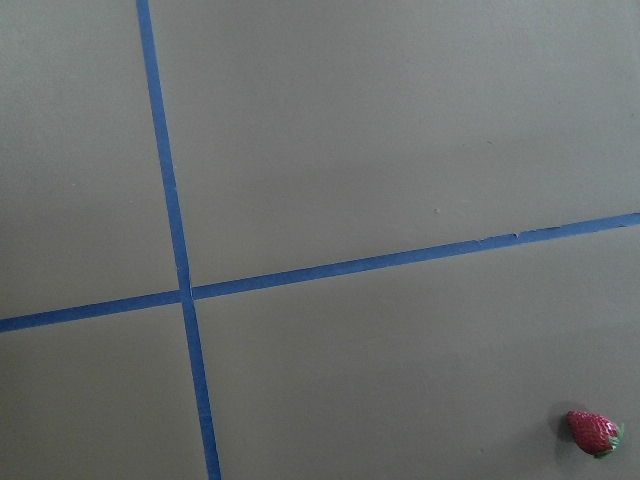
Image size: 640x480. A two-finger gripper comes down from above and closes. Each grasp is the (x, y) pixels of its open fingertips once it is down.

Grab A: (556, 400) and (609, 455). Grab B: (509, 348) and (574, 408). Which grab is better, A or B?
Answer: A

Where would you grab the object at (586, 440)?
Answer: [[566, 457], [597, 398]]

